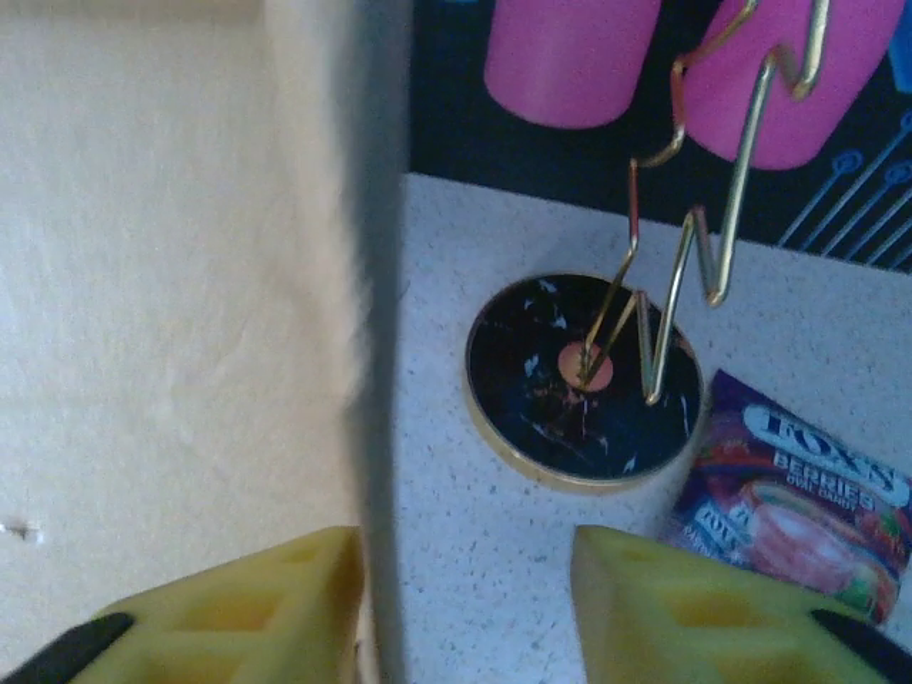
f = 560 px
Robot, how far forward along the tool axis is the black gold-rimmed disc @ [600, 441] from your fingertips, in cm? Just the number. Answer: 20.4
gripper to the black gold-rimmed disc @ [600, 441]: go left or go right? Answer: right
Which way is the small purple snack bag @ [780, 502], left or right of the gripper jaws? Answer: right
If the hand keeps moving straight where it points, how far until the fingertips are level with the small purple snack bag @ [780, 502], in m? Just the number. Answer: 0.163
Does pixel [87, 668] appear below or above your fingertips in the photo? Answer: below
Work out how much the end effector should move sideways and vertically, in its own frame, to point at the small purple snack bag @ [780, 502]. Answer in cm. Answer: right 17.1, down 13.4
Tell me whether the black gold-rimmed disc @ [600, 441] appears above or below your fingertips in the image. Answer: above
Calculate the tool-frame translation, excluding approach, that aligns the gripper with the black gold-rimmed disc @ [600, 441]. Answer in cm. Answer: right 8.2, down 12.4
